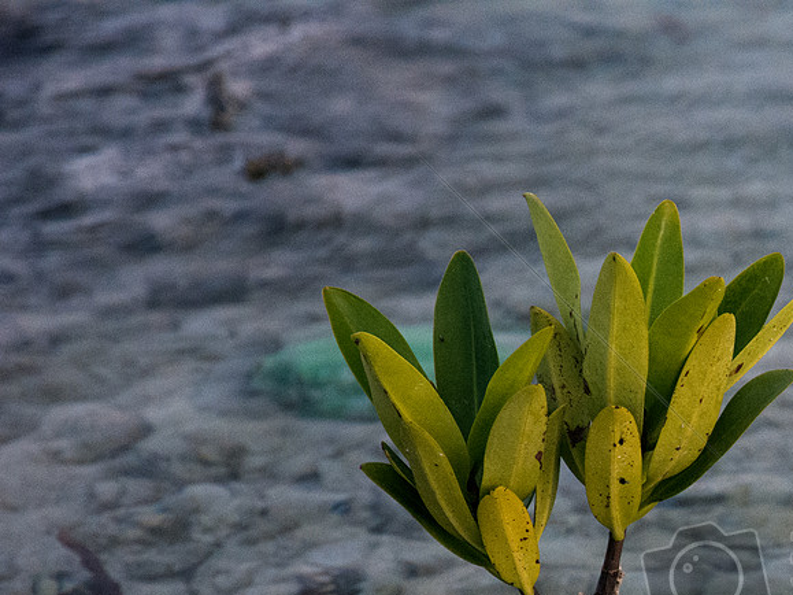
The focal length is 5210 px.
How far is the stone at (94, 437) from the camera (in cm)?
395.4
